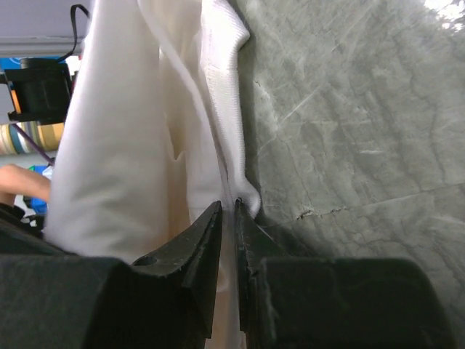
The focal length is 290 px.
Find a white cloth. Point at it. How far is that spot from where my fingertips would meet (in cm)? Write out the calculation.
Where the fingertips would meet: at (228, 208), depth: about 14.9 cm
White cloth: at (150, 152), depth: about 14.4 cm
Ahead = object depth - fingertip depth = 14.4 - 14.9 = -0.5 cm
Right of the fingertips: about -3.9 cm
Down from the fingertips: about -2.9 cm
Distance = sqrt(ahead^2 + right^2 + down^2) = sqrt((-0.5)^2 + (-3.9)^2 + (-2.9)^2) = 4.9 cm
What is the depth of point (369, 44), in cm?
7.0
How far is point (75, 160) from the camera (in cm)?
12.2
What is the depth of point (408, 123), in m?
0.065
